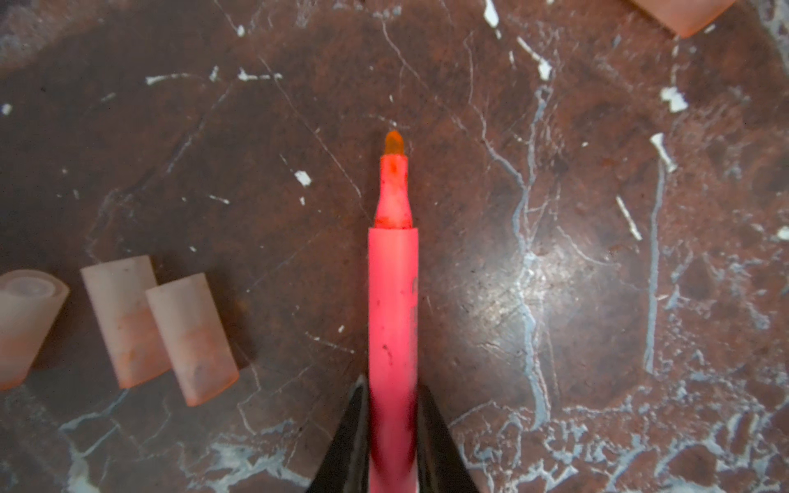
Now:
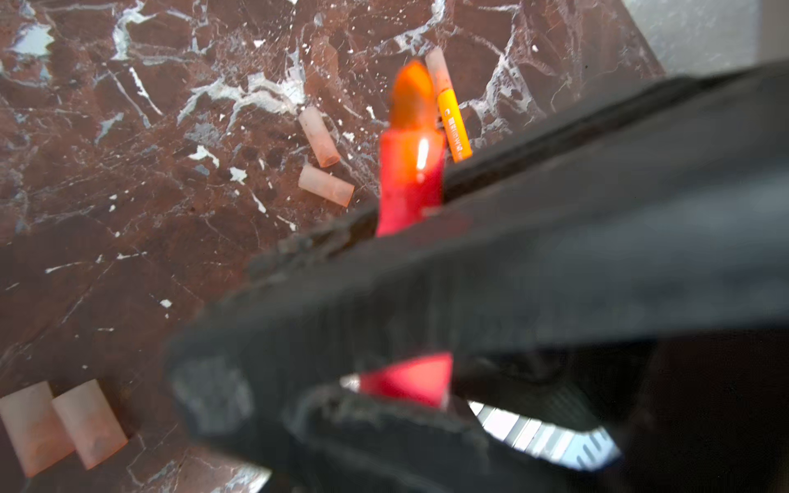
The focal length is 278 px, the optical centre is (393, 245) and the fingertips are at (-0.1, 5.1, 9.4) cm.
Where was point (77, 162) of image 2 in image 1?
out of view
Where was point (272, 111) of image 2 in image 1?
out of view
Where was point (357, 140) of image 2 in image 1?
out of view
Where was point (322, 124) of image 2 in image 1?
out of view
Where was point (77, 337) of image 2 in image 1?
[184, 202]
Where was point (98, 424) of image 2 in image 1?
[201, 344]
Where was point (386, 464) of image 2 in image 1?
out of view
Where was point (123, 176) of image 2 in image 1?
out of view
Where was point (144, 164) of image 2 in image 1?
out of view
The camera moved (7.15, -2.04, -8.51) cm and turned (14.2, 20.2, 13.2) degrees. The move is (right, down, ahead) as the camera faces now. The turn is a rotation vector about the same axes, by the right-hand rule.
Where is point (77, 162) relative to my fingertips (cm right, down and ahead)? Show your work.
Same point in image 1: out of view, so can't triangulate
Depth by eye ≈ 15.7 cm
Right of the camera ≈ -18.0 cm
Down from the camera ≈ -4.4 cm
Offset = (right, down, depth) - fingertips = (-18.0, -4.4, 15.7) - (-0.1, 5.1, 9.4) = (-17.9, -9.5, 6.3) cm
Between the fingers? no
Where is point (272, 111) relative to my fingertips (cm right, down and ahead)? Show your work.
Same point in image 1: out of view, so can't triangulate
Depth by eye ≈ 19.6 cm
Right of the camera ≈ -8.6 cm
Down from the camera ≈ -8.8 cm
Offset = (right, down, depth) - fingertips = (-8.6, -8.8, 19.6) - (-0.1, 5.1, 9.4) = (-8.5, -13.9, 10.2) cm
Between the fingers? no
